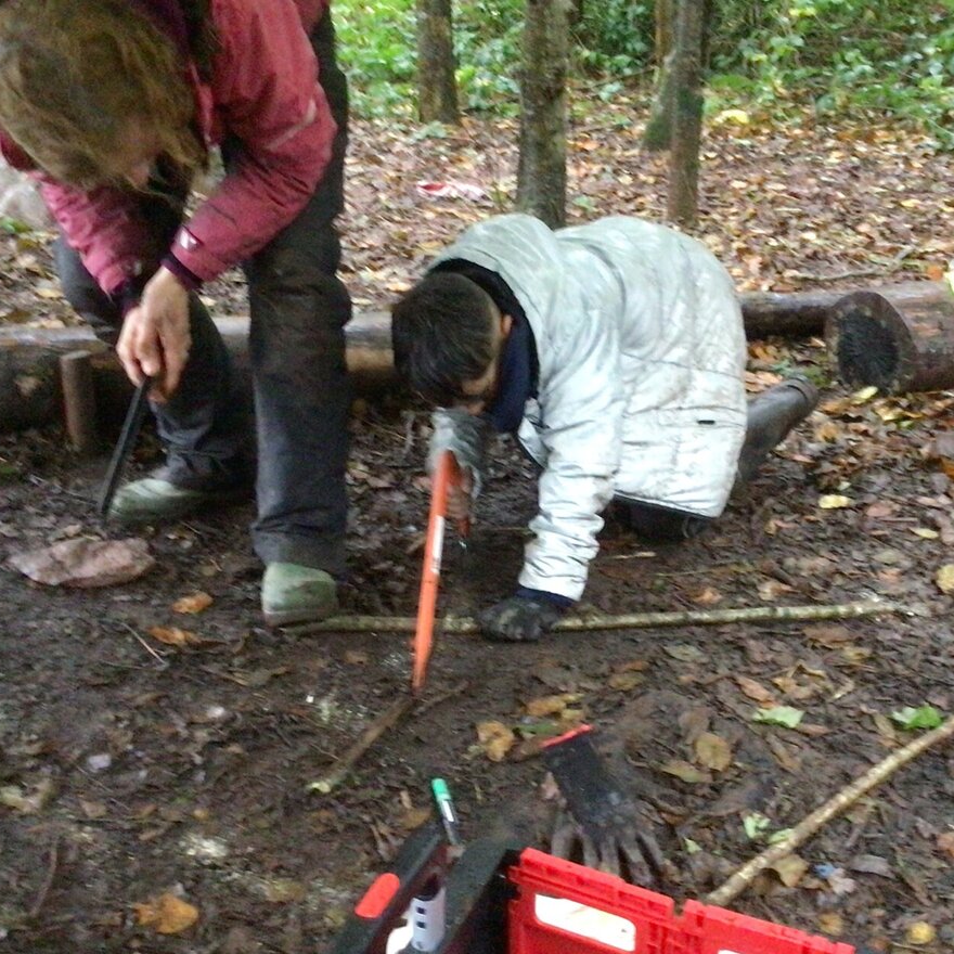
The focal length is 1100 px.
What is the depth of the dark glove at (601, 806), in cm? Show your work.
Edge pixels: (558, 736), (650, 888)
True size across the view ≈ 35.7 cm
Apparent size = √((650 − 558)² + (888 − 736)²) = 178 px
Distance = focal length × true size ÷ apparent size = 1100 × 35.7 ÷ 178 = 220.6 cm
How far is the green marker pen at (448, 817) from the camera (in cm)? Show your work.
Edge pixels: (436, 776), (457, 847)
True size across the view ≈ 13.3 cm
Apparent size = √((457 − 436)² + (847 − 776)²) = 74 px
Distance = focal length × true size ÷ apparent size = 1100 × 13.3 ÷ 74 = 197.7 cm
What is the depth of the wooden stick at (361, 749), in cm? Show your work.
Edge pixels: (313, 794), (414, 695)
True size across the view ≈ 30.9 cm
Apparent size = √((414 − 313)² + (794 − 695)²) = 141 px
Distance = focal length × true size ÷ apparent size = 1100 × 30.9 ÷ 141 = 241.1 cm
